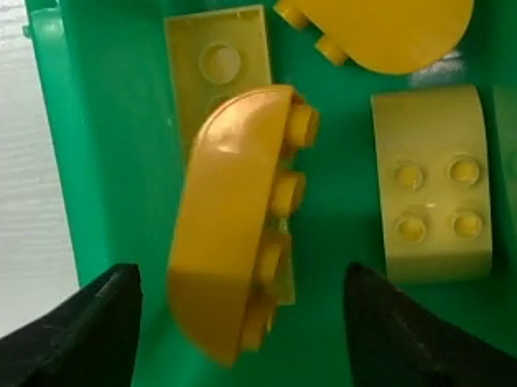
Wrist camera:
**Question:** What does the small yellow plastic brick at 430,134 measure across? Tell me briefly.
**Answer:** I'd estimate 0.03 meters.

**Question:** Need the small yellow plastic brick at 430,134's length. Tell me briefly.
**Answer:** I'd say 0.06 meters.

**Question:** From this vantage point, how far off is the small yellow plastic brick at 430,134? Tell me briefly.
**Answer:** Maybe 0.19 meters.

